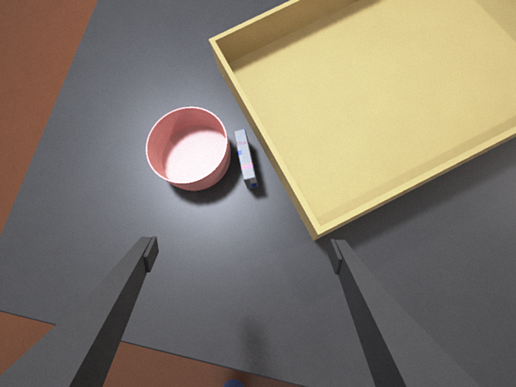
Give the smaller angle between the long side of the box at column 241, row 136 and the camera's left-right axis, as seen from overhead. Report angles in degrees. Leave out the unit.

78

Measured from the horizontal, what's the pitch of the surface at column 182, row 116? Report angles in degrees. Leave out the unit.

88

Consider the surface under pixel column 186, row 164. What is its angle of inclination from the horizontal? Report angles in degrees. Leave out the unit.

0

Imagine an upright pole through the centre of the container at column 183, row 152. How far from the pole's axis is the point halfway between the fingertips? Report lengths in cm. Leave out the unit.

14.1

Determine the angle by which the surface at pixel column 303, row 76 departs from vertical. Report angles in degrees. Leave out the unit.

90

